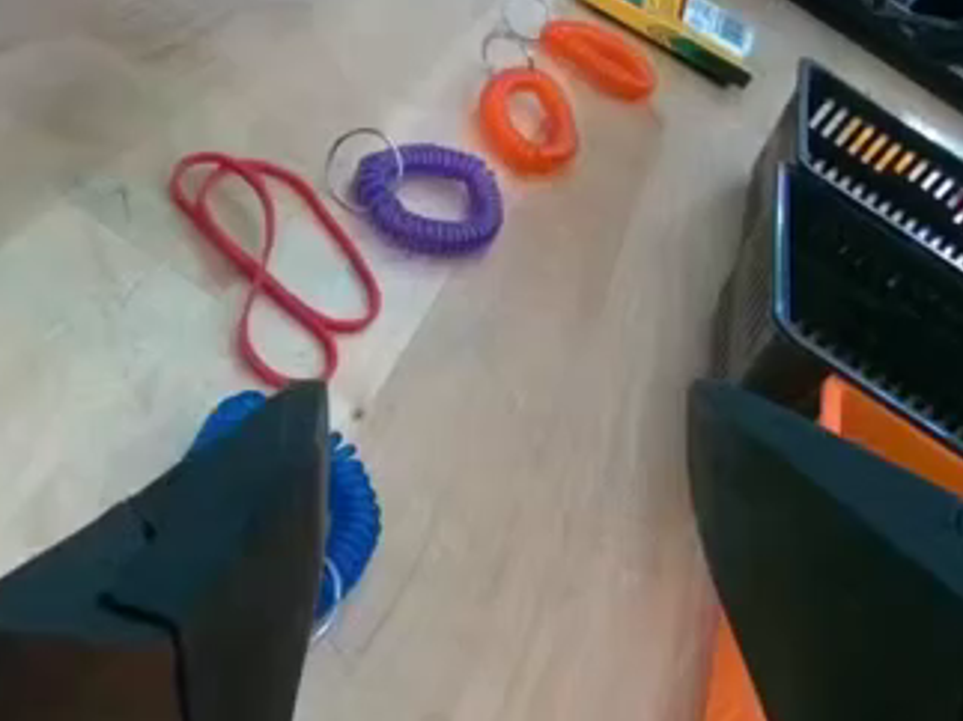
(1) my fingertips and the blue coil near <353, 493>, less than 9 cm apart?
Solution: Nope.
(2) What's the spacing between the jaw tips and the purple coil near <430, 236>? Report lengths in cm. Number only.
Solution: 18.4
(3) Is my end effector aligned on the orange coil near <532, 156> inside 3 cm?
Solution: Nope.
(4) What's the along-axis gap between the gripper tips and the orange coil near <532, 156>? Report lengths in cm. Number only.
Solution: 24.1
